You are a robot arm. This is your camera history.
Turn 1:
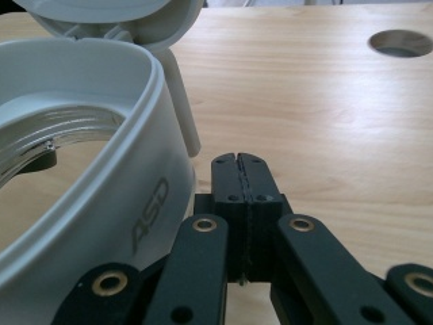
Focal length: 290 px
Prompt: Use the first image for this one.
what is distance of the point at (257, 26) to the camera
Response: I'd estimate 30.5 cm.

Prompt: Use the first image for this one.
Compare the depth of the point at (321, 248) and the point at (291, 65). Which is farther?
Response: The point at (291, 65), it's more distant.

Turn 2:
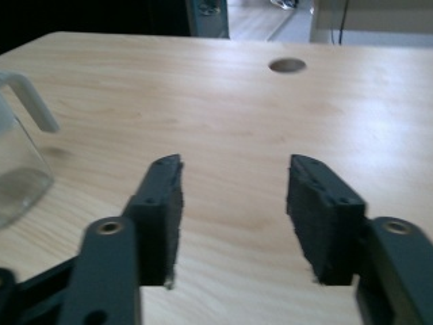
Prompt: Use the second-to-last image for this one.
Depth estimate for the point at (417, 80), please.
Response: Its depth is about 21.3 cm.

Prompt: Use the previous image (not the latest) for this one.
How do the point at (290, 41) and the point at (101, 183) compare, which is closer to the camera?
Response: The point at (101, 183), by the look of it.

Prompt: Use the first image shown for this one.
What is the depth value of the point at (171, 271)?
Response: It's 5.8 cm away.

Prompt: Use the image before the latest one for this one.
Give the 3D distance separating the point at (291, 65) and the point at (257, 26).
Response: Just about 8.6 cm.

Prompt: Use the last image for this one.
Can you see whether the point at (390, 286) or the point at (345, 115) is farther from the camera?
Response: The point at (345, 115).

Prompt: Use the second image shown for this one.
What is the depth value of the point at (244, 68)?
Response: Looks like 40.4 cm.

